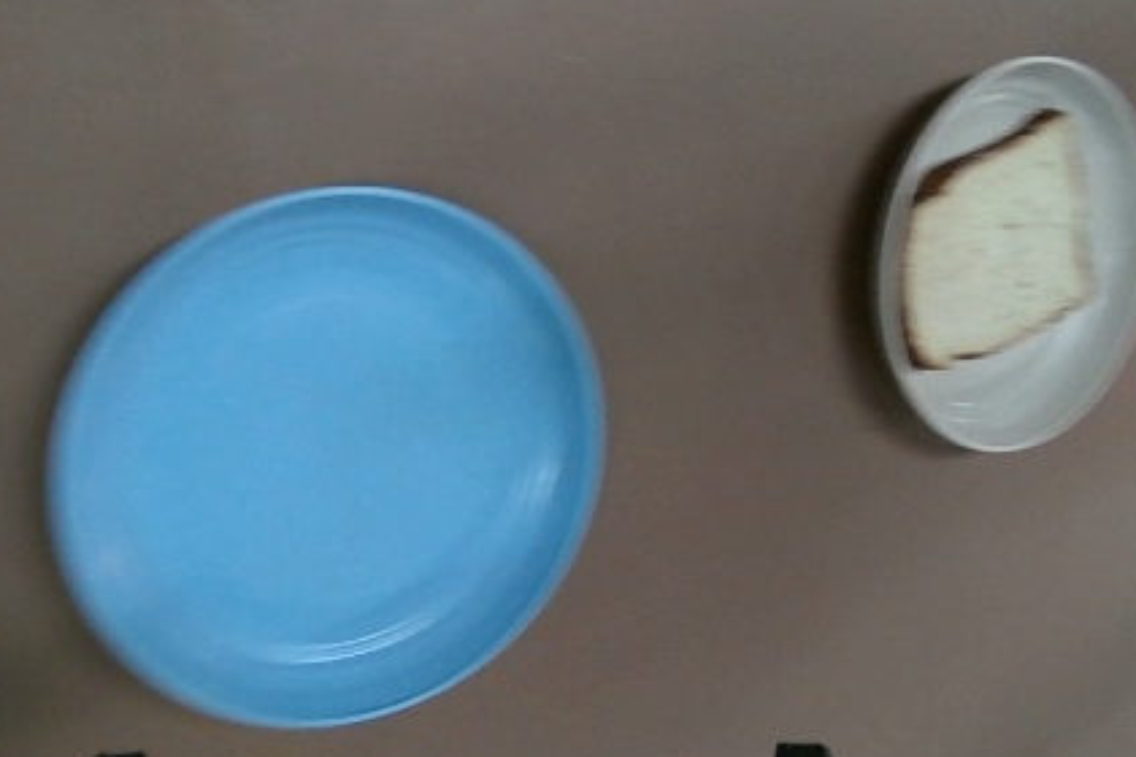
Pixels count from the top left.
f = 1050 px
Question: To move the blue plate at pixel column 325, row 455 closer to the middle of the picture, which way would it have to go, left or right?
Answer: right

Question: Pushing it toward the image centre, which direction does the beige plate at pixel column 1069, row 374 go: right or left?
Answer: left

